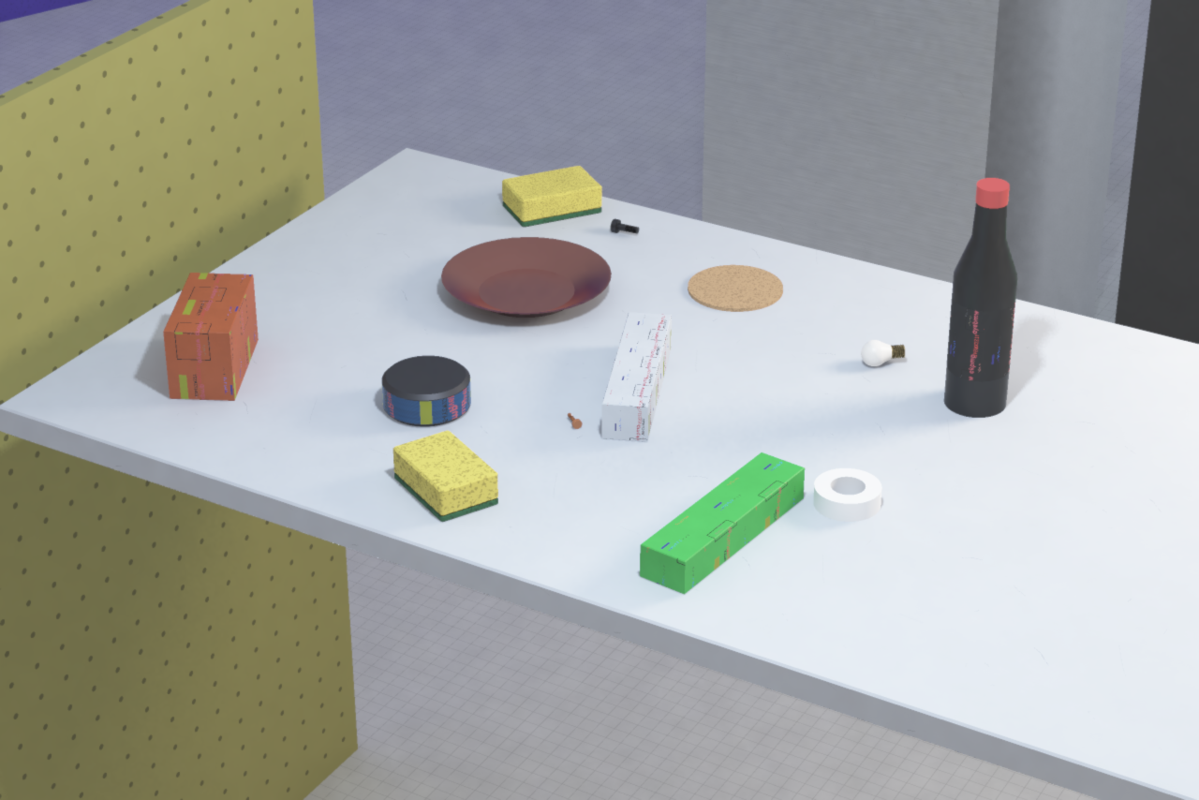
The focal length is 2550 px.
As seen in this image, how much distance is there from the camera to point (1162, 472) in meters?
2.346

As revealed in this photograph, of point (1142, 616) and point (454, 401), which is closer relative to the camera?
point (1142, 616)

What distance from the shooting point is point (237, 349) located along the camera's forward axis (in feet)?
8.093

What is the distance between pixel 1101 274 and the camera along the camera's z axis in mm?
4763

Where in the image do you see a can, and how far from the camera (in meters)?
[426,391], 2.409 meters

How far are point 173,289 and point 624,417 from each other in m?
0.719

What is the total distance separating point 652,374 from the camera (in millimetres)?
2429

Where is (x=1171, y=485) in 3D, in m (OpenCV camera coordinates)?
(0.523, 0.078, 2.326)

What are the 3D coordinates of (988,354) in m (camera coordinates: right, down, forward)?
(0.367, -0.043, 2.400)

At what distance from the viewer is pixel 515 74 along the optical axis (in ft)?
18.410

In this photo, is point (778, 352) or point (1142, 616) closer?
point (1142, 616)

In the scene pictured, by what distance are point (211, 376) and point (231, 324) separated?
5.5 centimetres

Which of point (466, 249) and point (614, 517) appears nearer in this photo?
point (614, 517)

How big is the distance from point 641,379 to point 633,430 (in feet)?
0.186

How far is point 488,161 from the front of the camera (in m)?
5.210

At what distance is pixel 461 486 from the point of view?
2.266 metres

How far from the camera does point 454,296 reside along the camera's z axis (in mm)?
2604

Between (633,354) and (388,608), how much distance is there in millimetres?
1438
